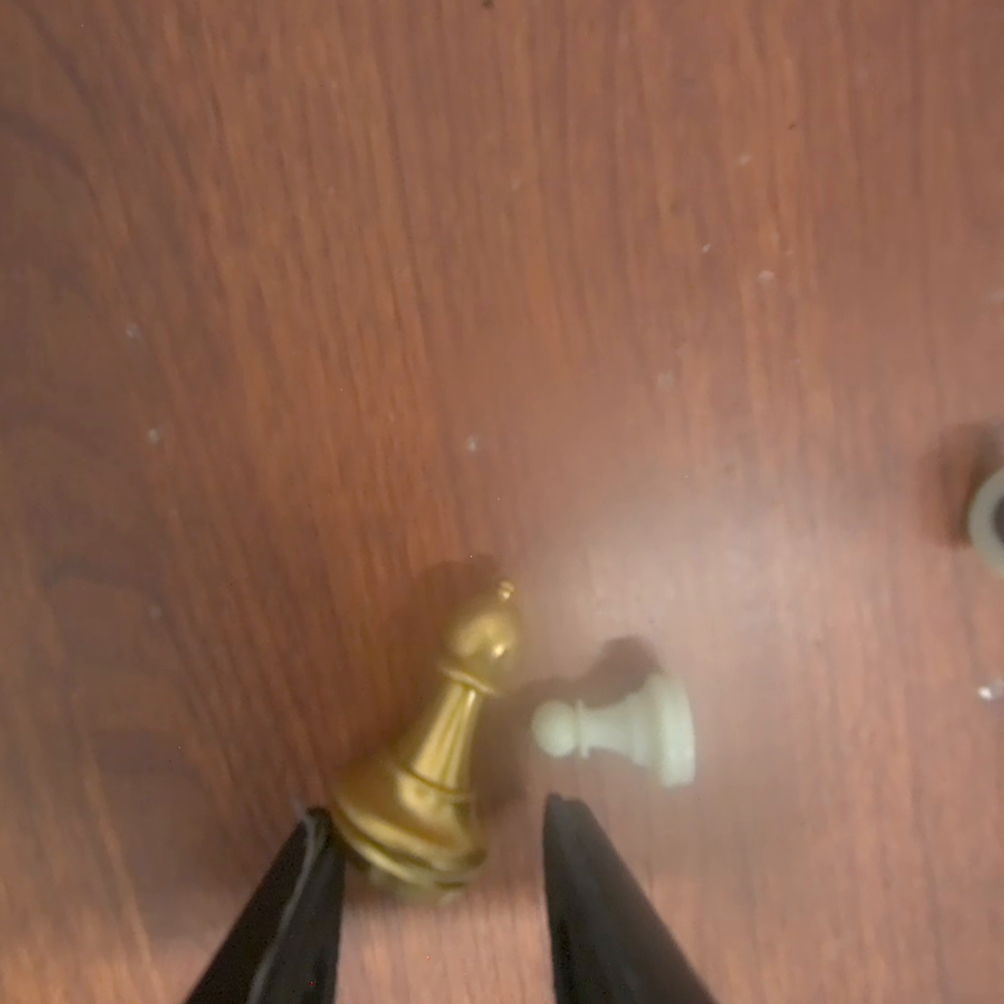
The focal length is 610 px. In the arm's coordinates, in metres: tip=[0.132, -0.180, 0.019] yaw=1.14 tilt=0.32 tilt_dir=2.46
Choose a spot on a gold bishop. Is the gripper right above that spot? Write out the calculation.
Gold bishop: at (441, 747)
Where the gripper would land: (453, 813)
Gap right in the picture ≈ -0.002 m
Gap up in the picture ≈ 0.010 m
Picture right, in the arm's axes = (cos(yaw), sin(yaw)) = (cos(1.14), sin(1.14)) = (0.418, 0.909)
Picture up, in the arm's axes = (-sin(yaw), cos(yaw)) = (-0.909, 0.418)
Move = gap right · picture right + gap up · picture up = -0.002 · (0.418, 0.909) + 0.010 · (-0.909, 0.418) = (-0.010, 0.002) m
Target = tip + move = (0.132, -0.180) + (-0.010, 0.002) = (0.122, -0.178) m
Distance to move = √((-0.010)² + 0.002²) = 0.010 m
Lined up (within 0.02 m)? 0.010 < 0.02, so yes
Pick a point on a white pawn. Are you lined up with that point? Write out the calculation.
White pawn: at (624, 729)
Where the gripper would land: (453, 813)
Gap right in the picture ≈ 0.029 m
Gap up in the picture ≈ 0.008 m
Picture right, in the arm's axes = (cos(yaw), sin(yaw)) = (cos(1.14), sin(1.14)) = (0.418, 0.909)
Picture up, in the arm's axes = (-sin(yaw), cos(yaw)) = (-0.909, 0.418)
Move = gap right · picture right + gap up · picture up = 0.029 · (0.418, 0.909) + 0.008 · (-0.909, 0.418) = (0.005, 0.030) m
Target = tip + move = (0.132, -0.180) + (0.005, 0.030) = (0.137, -0.150) m
Distance to move = √(0.005² + 0.030²) = 0.030 m
Lined up (within 0.02 m)? 0.030 ≥ 0.02, so no
